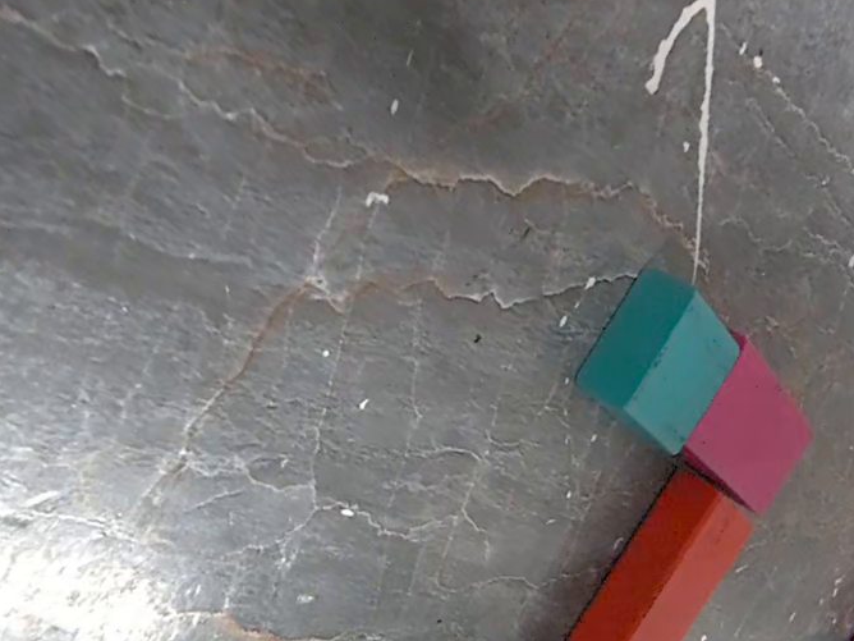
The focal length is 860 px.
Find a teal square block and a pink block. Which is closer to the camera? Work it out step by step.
Teal square block: pixel (660, 362), depth ≈ 18.4 cm
Pink block: pixel (744, 448), depth ≈ 22.0 cm
Depths: 18.4 < 22.0
Closer: teal square block
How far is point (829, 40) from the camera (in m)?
0.199
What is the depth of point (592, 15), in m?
0.155
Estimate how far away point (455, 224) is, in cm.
15.5
